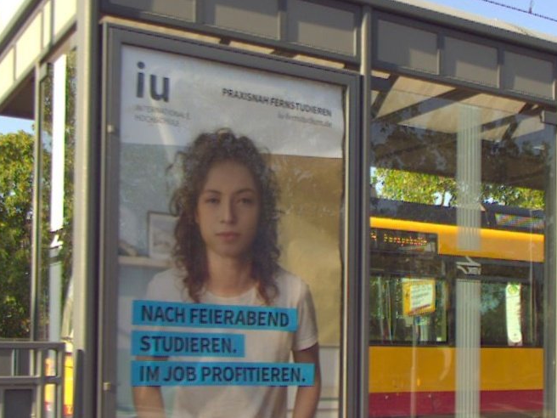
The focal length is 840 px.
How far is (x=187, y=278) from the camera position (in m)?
3.60

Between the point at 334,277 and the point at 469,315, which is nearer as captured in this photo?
the point at 334,277

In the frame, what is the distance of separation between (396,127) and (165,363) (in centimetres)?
351

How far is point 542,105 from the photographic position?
4.98 metres

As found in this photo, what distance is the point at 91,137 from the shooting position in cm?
336

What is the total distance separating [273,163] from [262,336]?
77 centimetres

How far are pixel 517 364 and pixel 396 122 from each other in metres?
7.76

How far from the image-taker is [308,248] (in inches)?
156

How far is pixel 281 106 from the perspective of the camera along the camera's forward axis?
391 centimetres

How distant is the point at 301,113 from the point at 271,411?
1.32 m

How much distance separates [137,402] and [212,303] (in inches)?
21.6

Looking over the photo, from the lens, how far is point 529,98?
192 inches

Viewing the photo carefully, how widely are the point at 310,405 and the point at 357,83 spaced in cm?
148

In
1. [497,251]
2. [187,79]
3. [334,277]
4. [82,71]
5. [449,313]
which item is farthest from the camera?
[497,251]

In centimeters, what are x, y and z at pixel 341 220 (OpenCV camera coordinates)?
(30, 6, 402)

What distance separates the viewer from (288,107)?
395 centimetres

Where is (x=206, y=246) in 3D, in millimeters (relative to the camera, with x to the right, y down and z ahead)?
(-312, 159, 3633)

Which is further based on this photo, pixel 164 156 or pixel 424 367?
pixel 424 367

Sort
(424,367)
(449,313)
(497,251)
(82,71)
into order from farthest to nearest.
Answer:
1. (497,251)
2. (424,367)
3. (449,313)
4. (82,71)

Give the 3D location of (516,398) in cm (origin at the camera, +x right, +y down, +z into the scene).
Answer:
(373, 287, 1305)

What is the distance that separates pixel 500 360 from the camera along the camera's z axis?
1293 centimetres

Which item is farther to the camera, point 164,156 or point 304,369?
point 304,369

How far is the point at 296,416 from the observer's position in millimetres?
3769
